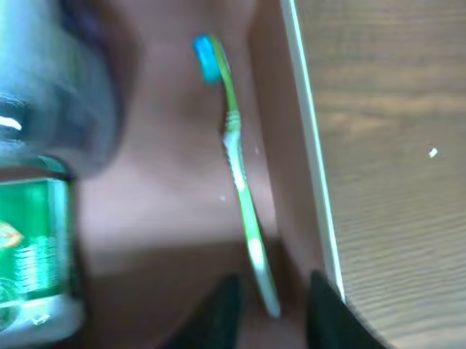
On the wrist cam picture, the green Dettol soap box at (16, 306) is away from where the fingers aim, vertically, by 6 centimeters down.
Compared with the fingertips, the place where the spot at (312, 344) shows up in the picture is lower.
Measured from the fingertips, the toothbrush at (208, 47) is 17 centimeters away.
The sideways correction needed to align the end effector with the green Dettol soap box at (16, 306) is 13 centimeters to the left.
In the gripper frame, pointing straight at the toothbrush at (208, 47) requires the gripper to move up.
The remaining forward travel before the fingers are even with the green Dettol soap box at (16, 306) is 4 centimeters.
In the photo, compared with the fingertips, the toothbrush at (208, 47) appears higher.
